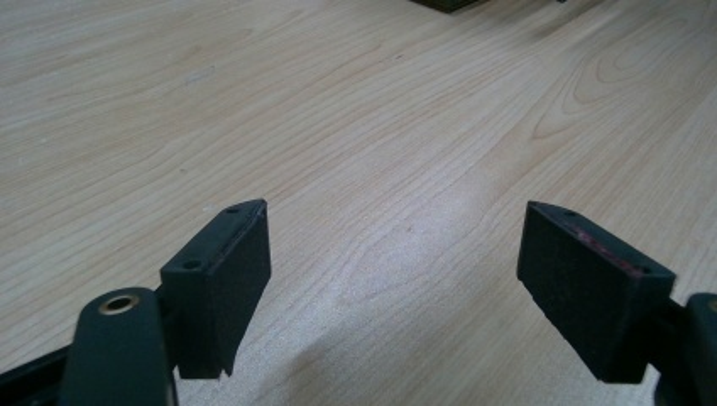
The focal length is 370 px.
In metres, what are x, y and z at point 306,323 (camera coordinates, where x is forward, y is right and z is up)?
(0.123, -0.017, -0.040)

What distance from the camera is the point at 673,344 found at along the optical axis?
0.062 m

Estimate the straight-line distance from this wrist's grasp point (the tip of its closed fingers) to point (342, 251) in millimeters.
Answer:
34

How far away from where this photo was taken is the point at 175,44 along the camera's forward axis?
262 millimetres

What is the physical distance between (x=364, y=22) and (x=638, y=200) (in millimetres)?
217

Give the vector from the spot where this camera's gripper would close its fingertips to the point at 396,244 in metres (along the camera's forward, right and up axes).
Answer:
(0.030, 0.005, -0.009)

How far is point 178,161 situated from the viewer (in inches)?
7.00

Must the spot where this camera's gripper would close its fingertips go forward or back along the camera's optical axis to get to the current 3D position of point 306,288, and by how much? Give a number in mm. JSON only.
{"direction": "forward", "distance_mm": 18}

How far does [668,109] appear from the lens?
0.644 feet

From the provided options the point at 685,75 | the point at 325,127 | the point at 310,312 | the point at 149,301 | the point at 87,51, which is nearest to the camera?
the point at 149,301

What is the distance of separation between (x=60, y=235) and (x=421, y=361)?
0.493 ft

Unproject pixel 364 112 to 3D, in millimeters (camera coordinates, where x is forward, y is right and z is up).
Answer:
(202, 3, 50)

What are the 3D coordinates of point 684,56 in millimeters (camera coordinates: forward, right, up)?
(233, 208, 94)

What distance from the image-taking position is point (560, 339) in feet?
0.385

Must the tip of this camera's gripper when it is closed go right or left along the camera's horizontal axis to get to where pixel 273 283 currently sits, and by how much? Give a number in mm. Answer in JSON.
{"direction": "left", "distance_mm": 41}

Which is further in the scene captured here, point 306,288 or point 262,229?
point 306,288

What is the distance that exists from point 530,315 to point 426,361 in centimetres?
3.9

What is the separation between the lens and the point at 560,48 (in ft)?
0.808

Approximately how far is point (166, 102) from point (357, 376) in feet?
0.613

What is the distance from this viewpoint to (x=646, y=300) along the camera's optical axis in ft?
0.211

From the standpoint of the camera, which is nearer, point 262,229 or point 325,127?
point 262,229

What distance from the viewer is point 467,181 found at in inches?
6.48

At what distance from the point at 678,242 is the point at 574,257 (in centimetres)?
10.0

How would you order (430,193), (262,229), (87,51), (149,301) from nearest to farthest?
1. (149,301)
2. (262,229)
3. (430,193)
4. (87,51)

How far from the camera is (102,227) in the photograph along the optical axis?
0.152m

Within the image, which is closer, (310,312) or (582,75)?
(310,312)

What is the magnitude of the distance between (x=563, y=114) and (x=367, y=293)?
14.9cm
